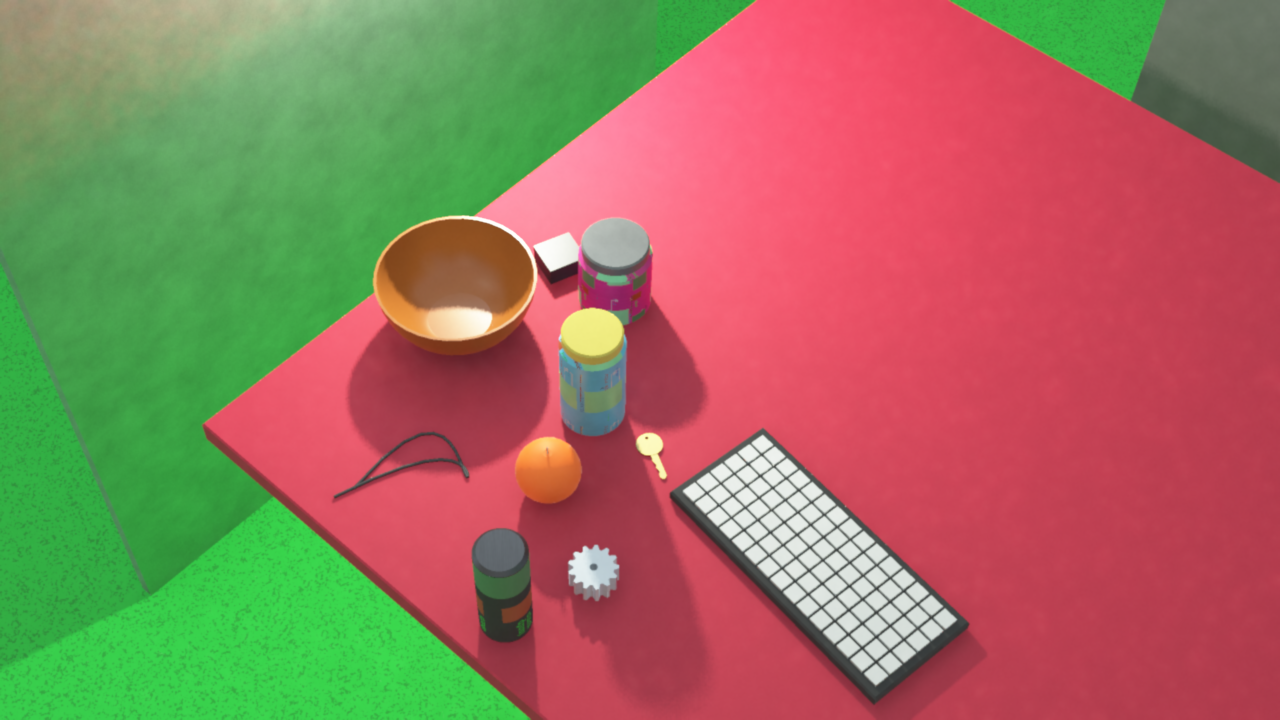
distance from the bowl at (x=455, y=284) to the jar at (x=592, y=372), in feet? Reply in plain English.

Looks like 0.9 feet.

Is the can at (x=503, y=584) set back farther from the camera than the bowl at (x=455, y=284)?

No.

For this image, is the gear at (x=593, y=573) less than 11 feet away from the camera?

Yes.

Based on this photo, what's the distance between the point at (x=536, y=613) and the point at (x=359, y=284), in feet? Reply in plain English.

Estimated: 3.1 feet.

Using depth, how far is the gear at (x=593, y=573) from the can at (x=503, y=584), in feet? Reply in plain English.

roughly 0.5 feet

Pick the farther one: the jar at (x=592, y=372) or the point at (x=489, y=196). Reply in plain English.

The point at (x=489, y=196) lies farther out.

